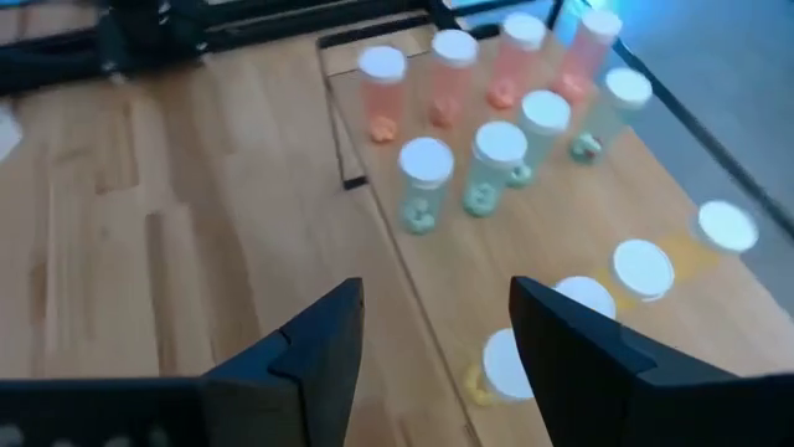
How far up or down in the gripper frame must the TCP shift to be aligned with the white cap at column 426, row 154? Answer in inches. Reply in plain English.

In the eye-in-hand camera, the up/down gap between the gripper's aim and the white cap at column 426, row 154 is 0.7 in up.

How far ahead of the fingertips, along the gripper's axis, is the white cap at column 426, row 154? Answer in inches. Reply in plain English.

The axial distance from the jaws to the white cap at column 426, row 154 is 4.0 in.

